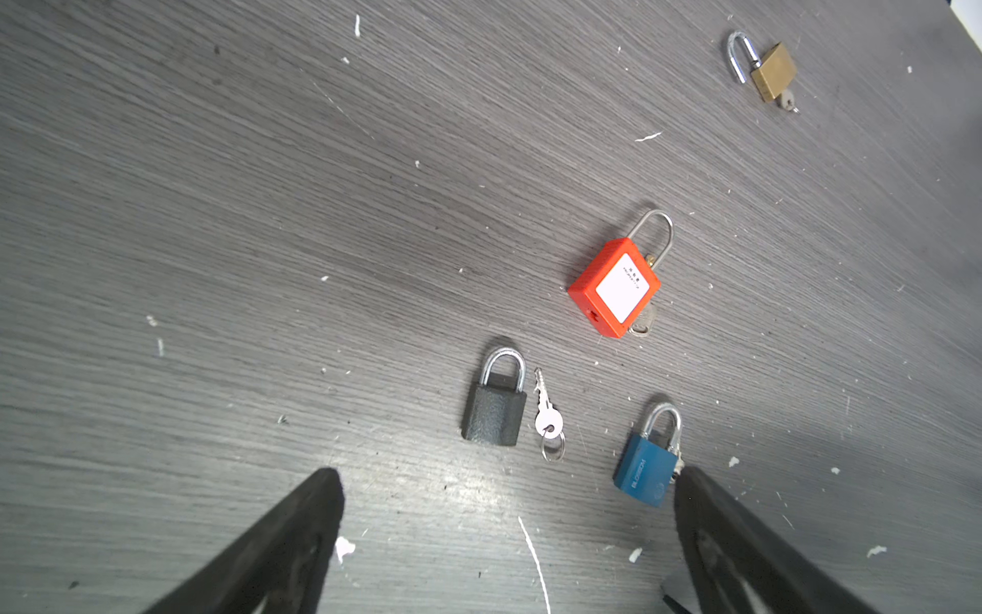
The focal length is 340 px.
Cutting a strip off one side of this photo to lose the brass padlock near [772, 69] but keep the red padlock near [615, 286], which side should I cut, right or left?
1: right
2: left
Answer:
1
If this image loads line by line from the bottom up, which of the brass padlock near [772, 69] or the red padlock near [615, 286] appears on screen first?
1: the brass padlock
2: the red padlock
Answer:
2
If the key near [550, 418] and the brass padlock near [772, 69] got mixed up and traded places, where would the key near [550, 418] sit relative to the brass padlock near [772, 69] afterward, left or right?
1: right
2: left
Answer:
1
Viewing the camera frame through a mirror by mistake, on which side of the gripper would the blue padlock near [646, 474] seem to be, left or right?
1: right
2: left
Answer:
2
